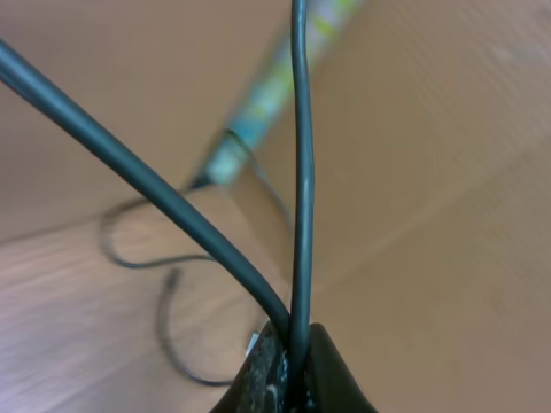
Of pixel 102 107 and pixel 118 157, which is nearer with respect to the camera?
pixel 118 157

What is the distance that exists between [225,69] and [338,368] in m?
0.345

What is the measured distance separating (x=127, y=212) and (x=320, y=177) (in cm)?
24.9

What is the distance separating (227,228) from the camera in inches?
21.48

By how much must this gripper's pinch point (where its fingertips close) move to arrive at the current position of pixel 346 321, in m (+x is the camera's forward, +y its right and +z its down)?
(0.412, 0.091, 0.124)

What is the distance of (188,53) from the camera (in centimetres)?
32.0

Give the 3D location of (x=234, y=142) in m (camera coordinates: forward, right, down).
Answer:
(0.515, -0.055, -0.087)

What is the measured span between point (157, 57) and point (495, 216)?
326 mm

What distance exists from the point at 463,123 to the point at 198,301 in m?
0.357

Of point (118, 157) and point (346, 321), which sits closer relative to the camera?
point (118, 157)

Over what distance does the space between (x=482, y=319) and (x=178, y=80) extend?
379 mm

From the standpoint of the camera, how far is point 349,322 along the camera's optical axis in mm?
504

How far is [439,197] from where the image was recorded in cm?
36.4

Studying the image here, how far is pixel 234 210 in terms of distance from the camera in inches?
22.44

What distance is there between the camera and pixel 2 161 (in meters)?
0.308

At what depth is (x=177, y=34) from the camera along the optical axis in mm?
297

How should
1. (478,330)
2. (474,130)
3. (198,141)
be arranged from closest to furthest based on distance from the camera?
(474,130) < (478,330) < (198,141)

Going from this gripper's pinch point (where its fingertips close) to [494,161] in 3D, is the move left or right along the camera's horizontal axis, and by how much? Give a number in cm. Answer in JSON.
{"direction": "right", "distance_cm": 18.9}

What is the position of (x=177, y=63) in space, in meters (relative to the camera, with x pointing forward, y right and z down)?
(0.323, -0.083, -0.122)

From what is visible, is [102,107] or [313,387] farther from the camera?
[102,107]

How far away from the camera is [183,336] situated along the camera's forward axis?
43.4 cm

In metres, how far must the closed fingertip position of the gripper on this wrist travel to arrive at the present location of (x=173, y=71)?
0.294

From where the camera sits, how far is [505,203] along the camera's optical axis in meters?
0.321

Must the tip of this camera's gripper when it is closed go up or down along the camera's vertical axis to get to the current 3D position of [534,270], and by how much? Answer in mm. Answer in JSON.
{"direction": "down", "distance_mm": 24}

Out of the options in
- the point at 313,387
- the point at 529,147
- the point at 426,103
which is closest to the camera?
the point at 313,387

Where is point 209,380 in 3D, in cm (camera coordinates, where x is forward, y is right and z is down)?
(42.0, -7.3, 19.4)

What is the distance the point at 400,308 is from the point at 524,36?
0.306m
